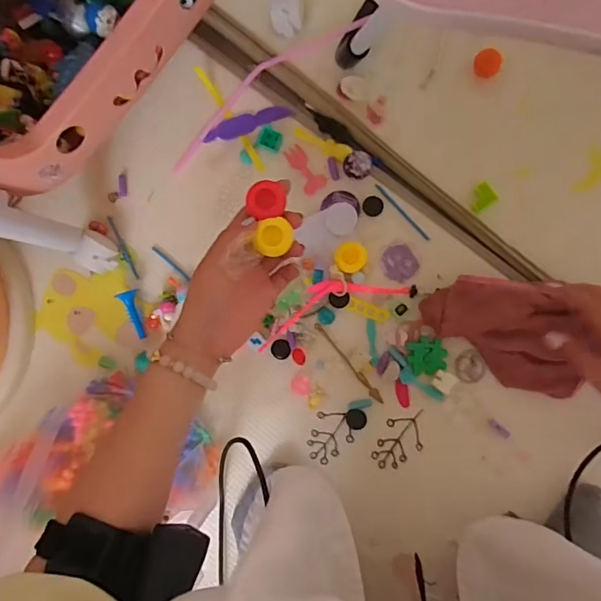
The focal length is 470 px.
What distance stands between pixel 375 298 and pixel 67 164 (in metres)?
0.318

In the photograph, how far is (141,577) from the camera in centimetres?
29.5

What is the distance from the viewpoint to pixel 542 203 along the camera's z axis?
0.489 meters

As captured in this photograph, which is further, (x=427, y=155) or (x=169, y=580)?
(x=427, y=155)

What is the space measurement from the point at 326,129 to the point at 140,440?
355 mm

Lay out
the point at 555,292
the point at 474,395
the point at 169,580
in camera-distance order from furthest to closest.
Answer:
the point at 474,395
the point at 555,292
the point at 169,580

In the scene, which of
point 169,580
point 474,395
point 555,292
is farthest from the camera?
point 474,395

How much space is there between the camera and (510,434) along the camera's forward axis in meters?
0.470

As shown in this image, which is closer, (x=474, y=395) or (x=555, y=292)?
(x=555, y=292)

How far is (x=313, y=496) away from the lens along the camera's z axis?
0.381m

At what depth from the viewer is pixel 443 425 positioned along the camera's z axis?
1.588 ft

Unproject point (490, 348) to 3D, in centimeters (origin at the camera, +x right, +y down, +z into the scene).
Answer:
(18.9, 4.7, 46.8)

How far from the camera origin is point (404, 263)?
48.7cm

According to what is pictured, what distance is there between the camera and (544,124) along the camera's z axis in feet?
1.526

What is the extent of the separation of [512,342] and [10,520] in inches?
19.73

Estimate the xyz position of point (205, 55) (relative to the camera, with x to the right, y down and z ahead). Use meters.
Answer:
(-0.103, -0.266, 0.512)

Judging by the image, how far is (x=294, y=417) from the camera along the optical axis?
0.502 meters

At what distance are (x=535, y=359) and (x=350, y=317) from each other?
0.603ft

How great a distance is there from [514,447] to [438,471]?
0.255ft

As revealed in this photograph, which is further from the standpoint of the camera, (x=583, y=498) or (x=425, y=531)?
(x=425, y=531)

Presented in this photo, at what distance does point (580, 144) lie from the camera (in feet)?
1.520

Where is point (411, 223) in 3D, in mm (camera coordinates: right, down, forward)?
(114, -79, 484)

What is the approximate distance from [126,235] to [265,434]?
268mm
